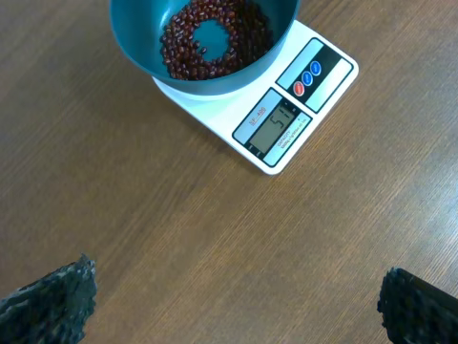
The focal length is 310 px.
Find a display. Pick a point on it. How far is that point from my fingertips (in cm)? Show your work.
Where the fingertips would meet: pixel (240, 282), depth ≈ 9.5 cm
Display: pixel (281, 118), depth ≈ 32.2 cm
Forward = object depth - fingertip depth = 32.2 - 9.5 = 22.7 cm
Right of the fingertips ≈ 4.1 cm
Down from the fingertips ≈ -9.0 cm
Total distance = √(forward² + right² + down²) = √(22.7² + 4.1² + (-9.0)²) = 24.8 cm
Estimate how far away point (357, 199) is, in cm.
31.4
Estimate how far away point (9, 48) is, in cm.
40.7
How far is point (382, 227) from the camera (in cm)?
30.5
